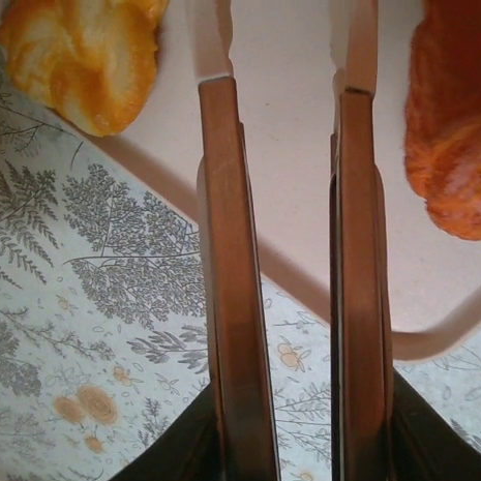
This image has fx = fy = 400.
Query: Check whether the croissant at x=80, y=54 sits less than 100 mm away from the jaw tips.
Result: nope
Query: How far are the tips of the gripper jaws from the tray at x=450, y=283?
Result: around 109 mm
